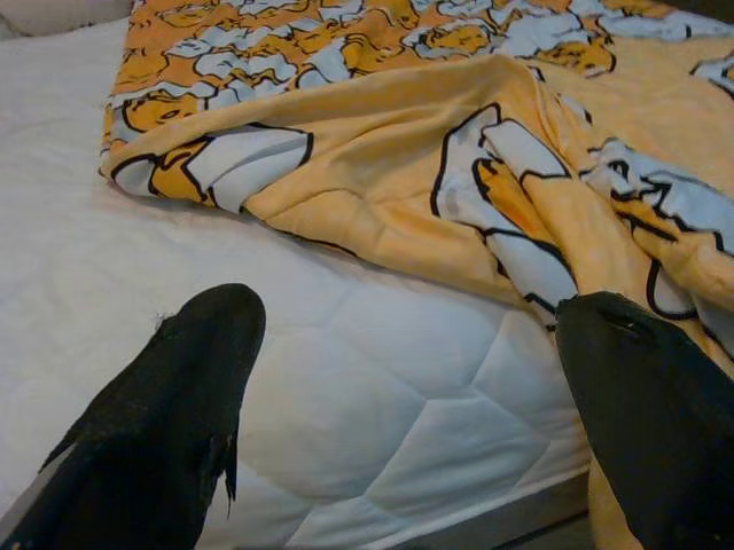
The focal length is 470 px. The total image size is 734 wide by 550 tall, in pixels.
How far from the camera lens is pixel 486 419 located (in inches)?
13.20

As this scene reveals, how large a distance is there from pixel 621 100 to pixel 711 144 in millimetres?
116

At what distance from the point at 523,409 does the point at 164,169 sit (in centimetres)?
37.2

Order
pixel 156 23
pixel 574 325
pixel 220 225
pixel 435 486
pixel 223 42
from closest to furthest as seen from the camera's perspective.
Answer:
1. pixel 574 325
2. pixel 435 486
3. pixel 220 225
4. pixel 223 42
5. pixel 156 23

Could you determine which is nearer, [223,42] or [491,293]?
[491,293]

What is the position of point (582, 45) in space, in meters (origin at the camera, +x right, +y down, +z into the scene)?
(0.300, -0.333, 0.664)

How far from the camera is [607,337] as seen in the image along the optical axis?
8.2cm

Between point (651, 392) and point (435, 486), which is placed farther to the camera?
point (435, 486)

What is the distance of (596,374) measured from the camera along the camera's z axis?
8.4 cm

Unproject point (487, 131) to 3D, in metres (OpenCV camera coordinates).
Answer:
(0.115, -0.146, 0.463)

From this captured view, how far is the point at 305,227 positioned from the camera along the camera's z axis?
1.267 feet

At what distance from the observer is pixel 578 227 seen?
1.148 ft

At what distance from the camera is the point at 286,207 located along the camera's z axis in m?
0.396

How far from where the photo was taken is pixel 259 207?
0.406 meters

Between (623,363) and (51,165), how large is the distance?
0.655m

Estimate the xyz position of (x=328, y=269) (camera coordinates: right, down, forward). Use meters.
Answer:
(-0.034, -0.007, 0.381)

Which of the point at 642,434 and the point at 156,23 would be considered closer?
the point at 642,434

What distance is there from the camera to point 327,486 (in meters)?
0.314

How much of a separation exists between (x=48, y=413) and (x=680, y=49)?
800 mm

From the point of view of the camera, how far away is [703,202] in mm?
326

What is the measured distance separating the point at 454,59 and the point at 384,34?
166 millimetres

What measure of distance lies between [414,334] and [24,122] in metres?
0.670

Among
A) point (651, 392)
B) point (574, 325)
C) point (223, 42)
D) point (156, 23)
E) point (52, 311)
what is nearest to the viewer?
point (651, 392)
